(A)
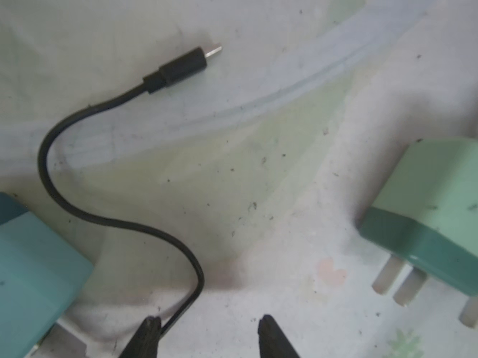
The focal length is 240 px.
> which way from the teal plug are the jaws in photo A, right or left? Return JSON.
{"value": "left"}
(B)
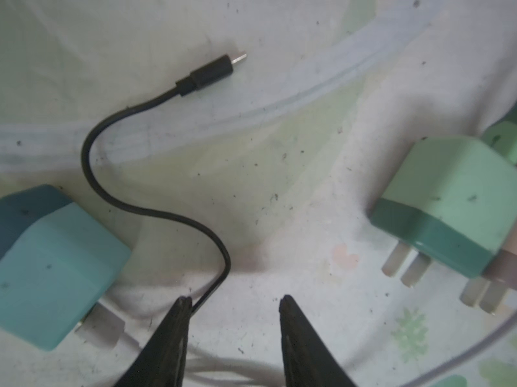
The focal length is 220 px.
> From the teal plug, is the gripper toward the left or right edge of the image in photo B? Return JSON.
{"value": "left"}
